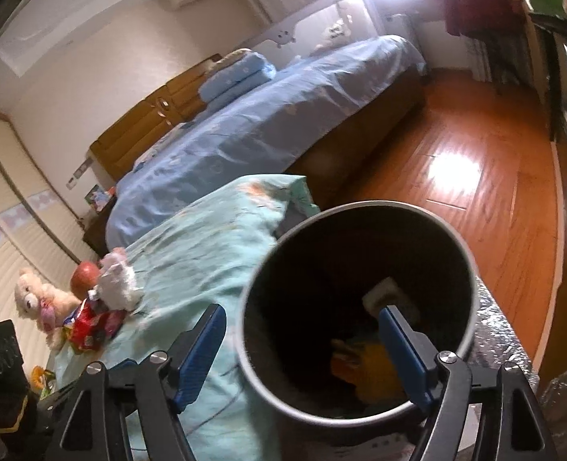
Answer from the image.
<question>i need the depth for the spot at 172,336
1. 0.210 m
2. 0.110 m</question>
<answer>1.</answer>
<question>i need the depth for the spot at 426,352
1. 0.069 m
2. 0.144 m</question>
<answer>1.</answer>
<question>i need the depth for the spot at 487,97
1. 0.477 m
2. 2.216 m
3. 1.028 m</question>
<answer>3.</answer>
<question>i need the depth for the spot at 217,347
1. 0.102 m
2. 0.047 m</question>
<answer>1.</answer>
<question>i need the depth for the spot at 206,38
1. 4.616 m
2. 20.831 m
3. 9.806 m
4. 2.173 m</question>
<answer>4.</answer>
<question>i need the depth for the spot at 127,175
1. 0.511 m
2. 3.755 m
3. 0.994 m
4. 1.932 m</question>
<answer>4.</answer>
